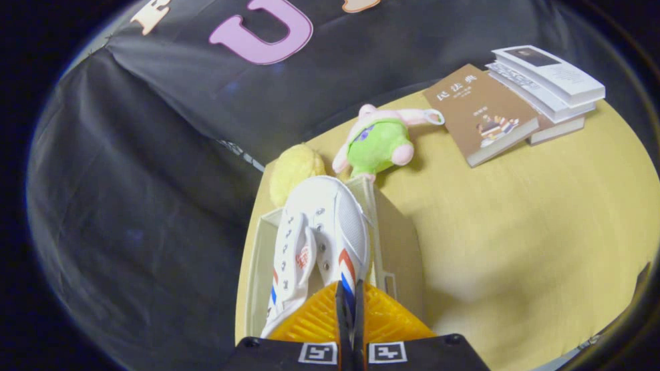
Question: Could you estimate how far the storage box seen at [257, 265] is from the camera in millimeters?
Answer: Around 290 mm.

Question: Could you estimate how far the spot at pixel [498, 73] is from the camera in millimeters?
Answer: Around 329 mm.

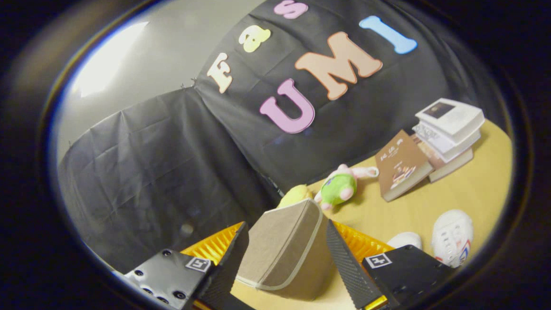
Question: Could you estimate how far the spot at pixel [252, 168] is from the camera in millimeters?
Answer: Around 1132 mm.

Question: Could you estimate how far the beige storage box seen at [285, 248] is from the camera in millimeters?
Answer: Around 220 mm.

